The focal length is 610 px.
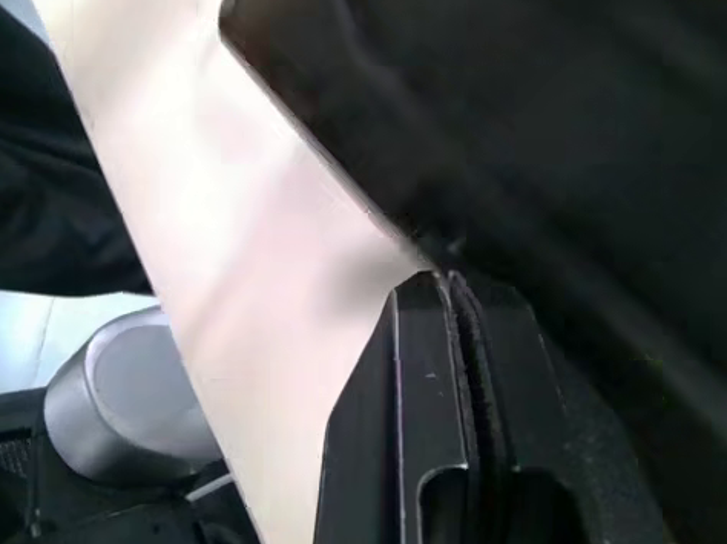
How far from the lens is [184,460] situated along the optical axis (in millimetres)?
306

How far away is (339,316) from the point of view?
143 mm

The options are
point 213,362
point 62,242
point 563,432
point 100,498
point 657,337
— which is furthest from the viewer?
point 62,242

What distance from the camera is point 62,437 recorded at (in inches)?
12.17

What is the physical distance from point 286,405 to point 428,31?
0.090 metres

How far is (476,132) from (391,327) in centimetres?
4.6

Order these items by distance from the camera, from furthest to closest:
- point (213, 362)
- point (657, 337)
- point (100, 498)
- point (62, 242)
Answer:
point (62, 242), point (100, 498), point (213, 362), point (657, 337)

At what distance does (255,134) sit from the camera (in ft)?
0.535

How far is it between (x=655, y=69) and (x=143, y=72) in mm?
150

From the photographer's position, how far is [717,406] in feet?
0.274

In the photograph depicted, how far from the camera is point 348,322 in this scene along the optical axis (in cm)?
14.2

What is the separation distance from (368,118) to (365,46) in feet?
0.051

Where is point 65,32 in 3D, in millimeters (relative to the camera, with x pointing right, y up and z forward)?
(-104, 84, 205)

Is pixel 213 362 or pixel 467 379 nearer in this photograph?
pixel 467 379

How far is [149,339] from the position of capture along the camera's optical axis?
316 millimetres

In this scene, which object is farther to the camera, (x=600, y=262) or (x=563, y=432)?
(x=600, y=262)

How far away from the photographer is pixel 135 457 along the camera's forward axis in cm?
30.2

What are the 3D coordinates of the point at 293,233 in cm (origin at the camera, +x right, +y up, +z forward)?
(-1.8, 1.0, 15.3)

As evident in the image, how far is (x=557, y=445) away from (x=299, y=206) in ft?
0.340

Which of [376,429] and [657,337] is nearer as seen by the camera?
[376,429]

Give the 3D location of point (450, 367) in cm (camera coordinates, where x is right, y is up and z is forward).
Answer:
(1.0, -1.1, 6.9)

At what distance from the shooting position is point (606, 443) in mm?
63

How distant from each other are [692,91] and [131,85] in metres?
0.159
